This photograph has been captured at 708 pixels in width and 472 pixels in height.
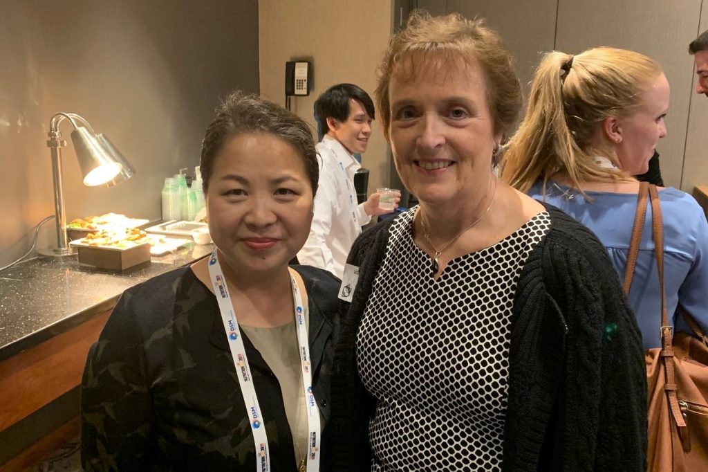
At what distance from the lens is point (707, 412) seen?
128 centimetres

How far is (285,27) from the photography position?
4.20 m

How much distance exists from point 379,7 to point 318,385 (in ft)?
10.8

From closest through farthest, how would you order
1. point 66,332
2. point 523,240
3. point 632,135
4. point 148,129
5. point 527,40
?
point 523,240
point 632,135
point 66,332
point 148,129
point 527,40

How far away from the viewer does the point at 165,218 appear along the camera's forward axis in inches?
131

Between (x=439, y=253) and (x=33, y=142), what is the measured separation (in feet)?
6.64

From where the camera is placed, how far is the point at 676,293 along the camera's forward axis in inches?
52.7

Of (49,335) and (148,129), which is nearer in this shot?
(49,335)

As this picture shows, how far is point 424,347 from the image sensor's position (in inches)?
42.9

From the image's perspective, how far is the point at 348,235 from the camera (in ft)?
8.97

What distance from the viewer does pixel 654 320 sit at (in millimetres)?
1341

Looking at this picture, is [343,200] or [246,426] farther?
[343,200]

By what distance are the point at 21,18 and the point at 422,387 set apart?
88.5 inches

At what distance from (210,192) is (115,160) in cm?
153

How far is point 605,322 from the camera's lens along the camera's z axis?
3.15 ft

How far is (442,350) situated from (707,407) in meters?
0.69

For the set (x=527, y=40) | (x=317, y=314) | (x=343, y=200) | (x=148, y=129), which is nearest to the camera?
(x=317, y=314)

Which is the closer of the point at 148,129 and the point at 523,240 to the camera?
the point at 523,240

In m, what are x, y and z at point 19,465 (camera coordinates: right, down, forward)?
(-1.20, 0.82, 2.05)

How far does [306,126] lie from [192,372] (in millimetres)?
525

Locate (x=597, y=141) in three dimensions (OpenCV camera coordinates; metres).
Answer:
(0.63, -0.25, 1.49)

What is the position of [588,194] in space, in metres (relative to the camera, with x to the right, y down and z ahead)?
(0.58, -0.10, 1.40)

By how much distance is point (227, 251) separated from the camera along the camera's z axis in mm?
1077
